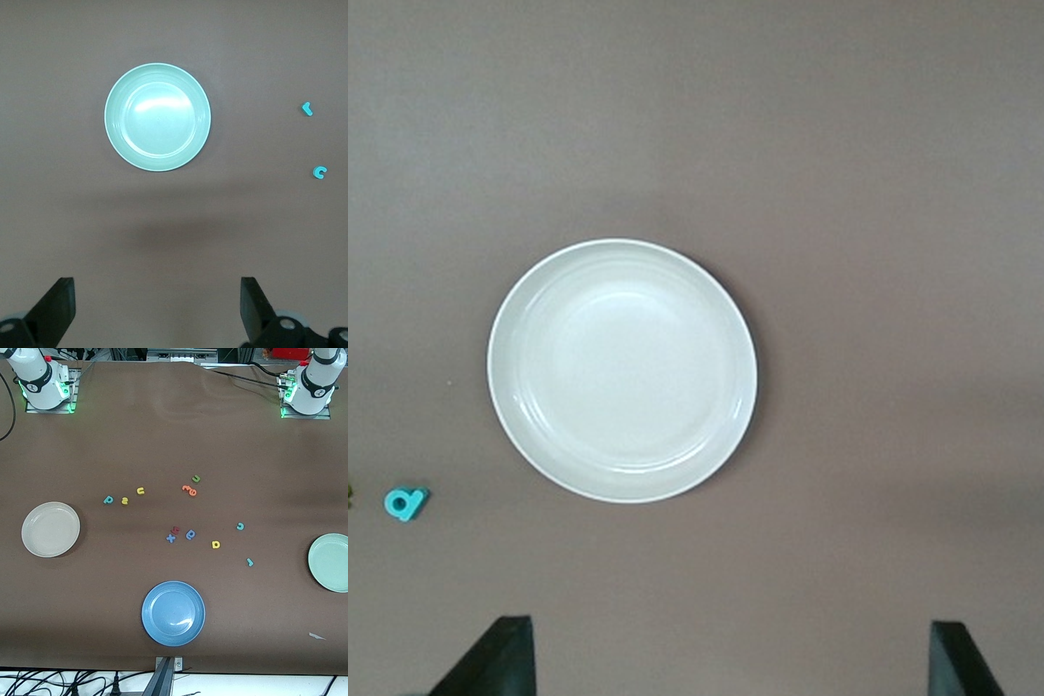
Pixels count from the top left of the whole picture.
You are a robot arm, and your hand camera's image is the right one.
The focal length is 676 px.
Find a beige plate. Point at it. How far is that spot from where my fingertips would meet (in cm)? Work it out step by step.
Where the fingertips would meet: pixel (737, 635), depth ~ 16.4 cm
Beige plate: pixel (623, 371), depth ~ 51.4 cm
Forward = object depth - fingertip depth = 51.4 - 16.4 = 35.0 cm
Right of the fingertips ~ -11.0 cm
Down from the fingertips ~ -7.4 cm
Total distance = sqrt(forward**2 + right**2 + down**2) = sqrt(35.0**2 + (-11.0)**2 + (-7.4)**2) = 37.4 cm
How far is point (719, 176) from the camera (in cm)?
48.6
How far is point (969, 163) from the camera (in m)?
0.482
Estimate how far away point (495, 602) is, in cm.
56.5
